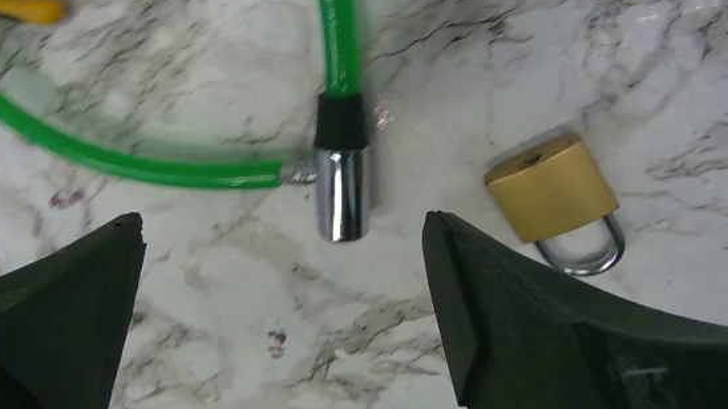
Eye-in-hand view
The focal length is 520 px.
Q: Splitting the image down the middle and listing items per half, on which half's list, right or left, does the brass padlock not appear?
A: left
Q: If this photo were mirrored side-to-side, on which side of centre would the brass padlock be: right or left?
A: left
